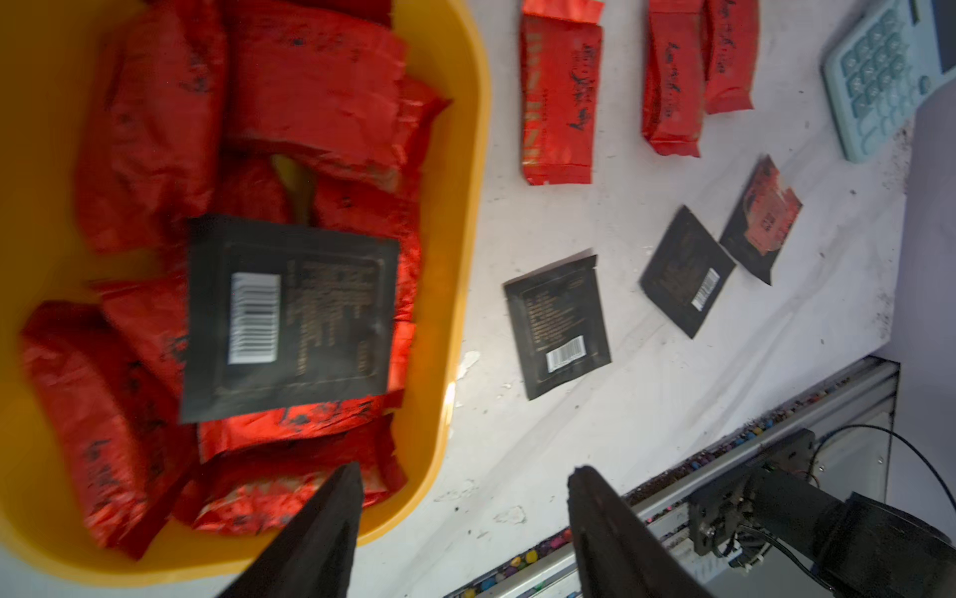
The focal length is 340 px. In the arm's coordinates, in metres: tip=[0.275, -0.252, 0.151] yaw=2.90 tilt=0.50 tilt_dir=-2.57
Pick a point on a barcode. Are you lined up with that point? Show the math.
Barcode: at (254, 310)
Where the gripper would land: (406, 371)
Offset right in the picture ≈ -0.068 m
Offset up in the picture ≈ 0.040 m
Picture right, in the arm's axes = (cos(yaw), sin(yaw)) = (cos(2.90), sin(2.90)) = (-0.971, 0.239)
Picture up, in the arm's axes = (-sin(yaw), cos(yaw)) = (-0.239, -0.971)
Move = offset right * picture right + offset up * picture up = -0.068 * (-0.971, 0.239) + 0.040 * (-0.239, -0.971) = (0.056, -0.055) m
Goal = tip + move = (0.275, -0.252) + (0.056, -0.055) = (0.331, -0.307) m
Distance to move = sqrt(0.056^2 + (-0.055)^2) = 0.078 m
Lined up (within 0.02 m)? 0.078 >= 0.02, so no
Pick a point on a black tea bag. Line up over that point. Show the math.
Black tea bag: at (552, 297)
Where the gripper would land: (406, 371)
Offset right in the picture ≈ 0.114 m
Offset up in the picture ≈ 0.031 m
Picture right, in the arm's axes = (cos(yaw), sin(yaw)) = (cos(2.90), sin(2.90)) = (-0.971, 0.239)
Picture up, in the arm's axes = (-sin(yaw), cos(yaw)) = (-0.239, -0.971)
Move = offset right * picture right + offset up * picture up = 0.114 * (-0.971, 0.239) + 0.031 * (-0.239, -0.971) = (-0.118, -0.003) m
Goal = tip + move = (0.275, -0.252) + (-0.118, -0.003) = (0.157, -0.255) m
Distance to move = sqrt((-0.118)^2 + (-0.003)^2) = 0.118 m
Lined up before moving (within 0.02 m)? 0.118 >= 0.02, so no
